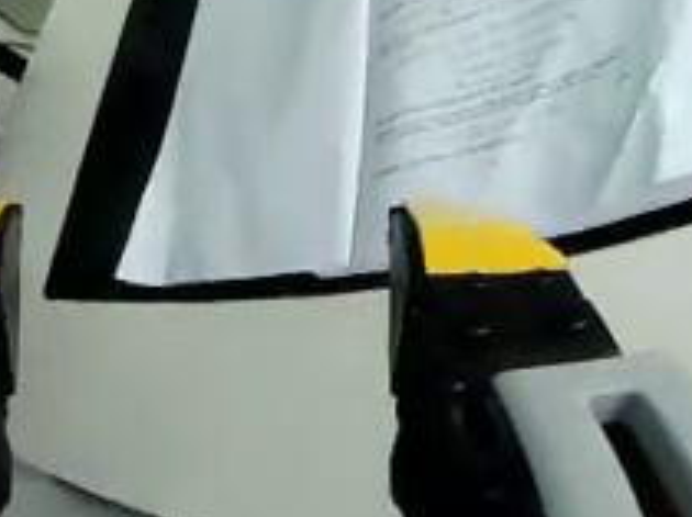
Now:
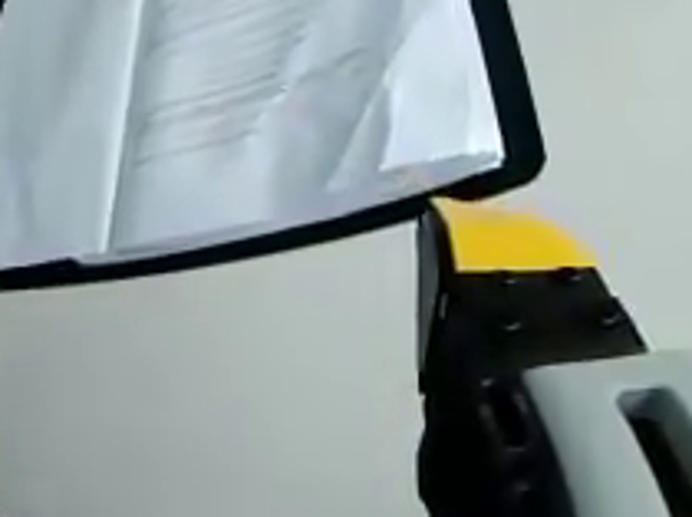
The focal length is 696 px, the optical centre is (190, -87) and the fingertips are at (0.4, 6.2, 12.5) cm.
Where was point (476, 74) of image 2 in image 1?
out of view
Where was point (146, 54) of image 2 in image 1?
[380, 54]
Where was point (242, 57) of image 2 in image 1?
[491, 58]
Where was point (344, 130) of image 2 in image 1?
[614, 137]
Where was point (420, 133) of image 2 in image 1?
out of view
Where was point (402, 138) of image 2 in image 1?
[676, 147]
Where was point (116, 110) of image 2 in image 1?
[350, 113]
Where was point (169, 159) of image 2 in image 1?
[419, 167]
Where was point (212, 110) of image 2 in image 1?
[464, 115]
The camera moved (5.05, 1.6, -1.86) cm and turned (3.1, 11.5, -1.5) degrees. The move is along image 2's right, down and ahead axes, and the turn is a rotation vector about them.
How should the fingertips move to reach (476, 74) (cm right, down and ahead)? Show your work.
Match in image 1: out of view, so can't triangulate
Depth by eye ≈ 24.1 cm
Right of the camera ≈ 10.7 cm
Down from the camera ≈ 6.1 cm
From the fingertips = (right, down, depth) − fingertips = (10.7, 6.1, 24.1) − (0.4, 6.2, 12.5) = (10.3, -0.1, 11.6) cm
Is that point where the fingertips would close? no
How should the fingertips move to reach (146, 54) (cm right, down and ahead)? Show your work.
Match in image 1: (380, 54)
Lens distortion: too large to triangulate
Depth by eye ≈ 38.1 cm
Right of the camera ≈ -2.4 cm
Down from the camera ≈ 7.9 cm
From the fingertips = (right, down, depth) − fingertips = (-2.4, 7.9, 38.1) − (0.4, 6.2, 12.5) = (-2.8, 1.7, 25.6) cm
Is that point where the fingertips would close? no
